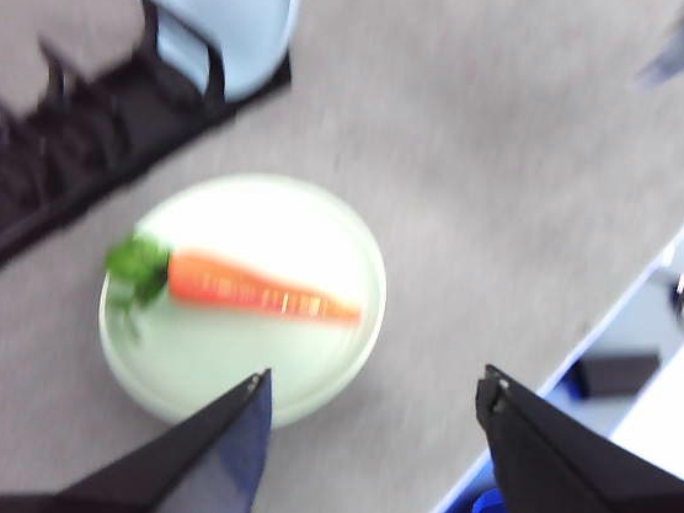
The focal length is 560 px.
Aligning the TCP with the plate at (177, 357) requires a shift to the left.
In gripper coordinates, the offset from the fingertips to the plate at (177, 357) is 14 cm to the left, 12 cm down and 24 cm forward.
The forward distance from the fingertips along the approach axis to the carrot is 25 cm.
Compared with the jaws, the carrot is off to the left.
